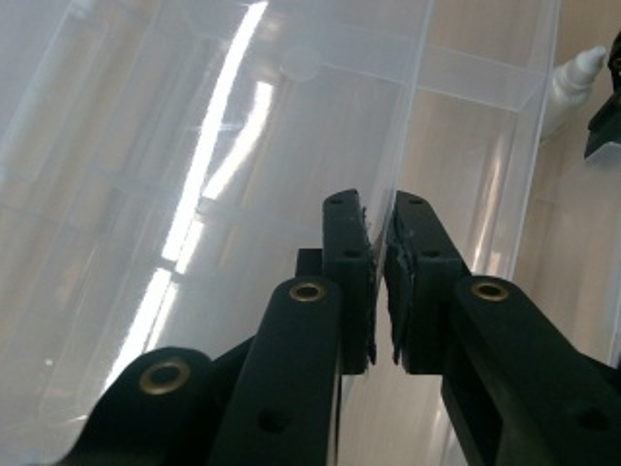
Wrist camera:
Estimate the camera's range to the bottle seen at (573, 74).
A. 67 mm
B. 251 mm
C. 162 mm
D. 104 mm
B. 251 mm
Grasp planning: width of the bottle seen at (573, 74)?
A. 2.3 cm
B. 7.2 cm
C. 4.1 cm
A. 2.3 cm
